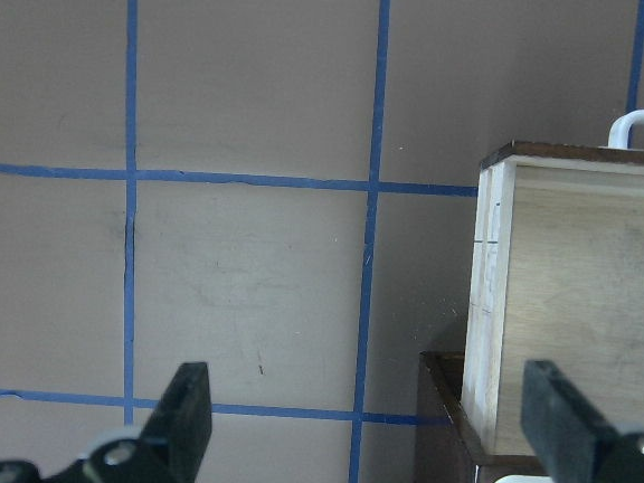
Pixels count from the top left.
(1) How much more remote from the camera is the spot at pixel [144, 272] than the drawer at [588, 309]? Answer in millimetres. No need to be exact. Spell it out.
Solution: One hundred thirty-one millimetres
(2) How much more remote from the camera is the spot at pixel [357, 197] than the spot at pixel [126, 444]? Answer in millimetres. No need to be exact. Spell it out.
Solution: Four hundred eight millimetres
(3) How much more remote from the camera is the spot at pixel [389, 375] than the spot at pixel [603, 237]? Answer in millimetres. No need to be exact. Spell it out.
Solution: One hundred thirty-five millimetres
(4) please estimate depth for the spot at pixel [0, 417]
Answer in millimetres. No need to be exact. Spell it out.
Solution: Five hundred fifty millimetres
